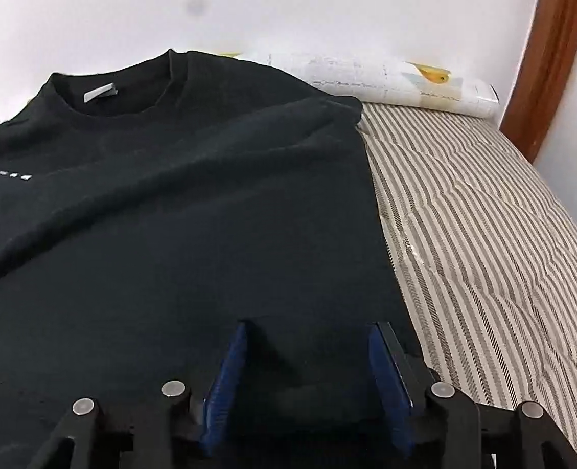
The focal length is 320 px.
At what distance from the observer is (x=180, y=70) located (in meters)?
0.276

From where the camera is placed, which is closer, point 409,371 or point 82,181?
point 409,371

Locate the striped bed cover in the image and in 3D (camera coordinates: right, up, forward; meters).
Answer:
[506, 259], at (0.156, -0.016, 0.184)

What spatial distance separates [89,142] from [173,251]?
183mm

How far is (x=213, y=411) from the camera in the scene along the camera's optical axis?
71 millimetres

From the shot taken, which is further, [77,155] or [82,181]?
[77,155]

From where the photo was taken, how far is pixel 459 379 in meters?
0.131

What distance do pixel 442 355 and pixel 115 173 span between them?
0.788ft

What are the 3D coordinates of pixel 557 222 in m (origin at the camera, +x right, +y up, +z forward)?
(0.251, 0.014, 0.212)

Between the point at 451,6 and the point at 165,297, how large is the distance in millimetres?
448

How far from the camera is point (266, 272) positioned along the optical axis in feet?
0.504

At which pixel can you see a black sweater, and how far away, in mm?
(159, 228), 172 mm

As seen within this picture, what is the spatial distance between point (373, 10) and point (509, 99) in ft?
0.896

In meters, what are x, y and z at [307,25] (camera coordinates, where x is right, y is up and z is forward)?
(0.019, 0.249, 0.312)

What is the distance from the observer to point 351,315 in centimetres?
14.0

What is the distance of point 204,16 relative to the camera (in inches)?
11.46

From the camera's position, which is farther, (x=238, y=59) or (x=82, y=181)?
(x=238, y=59)

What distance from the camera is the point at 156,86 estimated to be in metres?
0.286

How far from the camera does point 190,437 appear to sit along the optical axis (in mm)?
61
